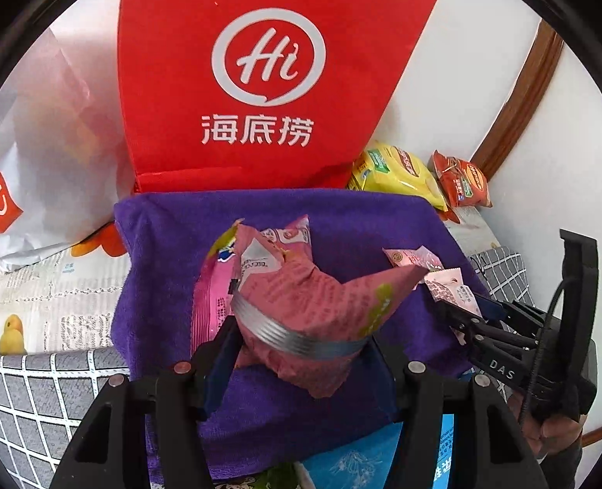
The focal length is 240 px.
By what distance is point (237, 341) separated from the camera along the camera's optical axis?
0.320ft

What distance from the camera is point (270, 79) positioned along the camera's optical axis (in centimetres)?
14.9

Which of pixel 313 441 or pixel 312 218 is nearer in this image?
pixel 313 441

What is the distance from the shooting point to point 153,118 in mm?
140

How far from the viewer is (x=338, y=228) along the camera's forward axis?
0.248 meters

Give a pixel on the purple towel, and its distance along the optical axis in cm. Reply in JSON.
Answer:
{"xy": [361, 220], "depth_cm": 25.9}

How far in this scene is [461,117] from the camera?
0.366m

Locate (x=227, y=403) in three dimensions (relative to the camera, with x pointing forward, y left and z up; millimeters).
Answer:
(122, 47, -101)

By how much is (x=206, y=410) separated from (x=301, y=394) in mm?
101

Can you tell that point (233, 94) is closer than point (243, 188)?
Yes

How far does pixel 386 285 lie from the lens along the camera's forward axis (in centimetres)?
9.0

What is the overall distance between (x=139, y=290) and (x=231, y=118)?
0.479ft

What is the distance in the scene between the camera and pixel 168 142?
16.3 centimetres

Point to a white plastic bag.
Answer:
(43, 154)

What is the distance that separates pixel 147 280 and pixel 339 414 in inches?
6.36

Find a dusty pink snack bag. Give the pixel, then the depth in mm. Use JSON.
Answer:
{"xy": [315, 301], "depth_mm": 88}

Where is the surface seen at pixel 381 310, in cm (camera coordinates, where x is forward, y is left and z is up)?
(8.8, -3.2, -2.6)

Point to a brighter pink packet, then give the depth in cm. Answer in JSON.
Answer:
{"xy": [212, 297], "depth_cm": 13.5}

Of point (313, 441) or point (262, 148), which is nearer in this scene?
point (313, 441)

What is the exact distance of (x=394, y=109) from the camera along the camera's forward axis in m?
0.327

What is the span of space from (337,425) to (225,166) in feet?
0.738

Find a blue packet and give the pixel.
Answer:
(353, 464)
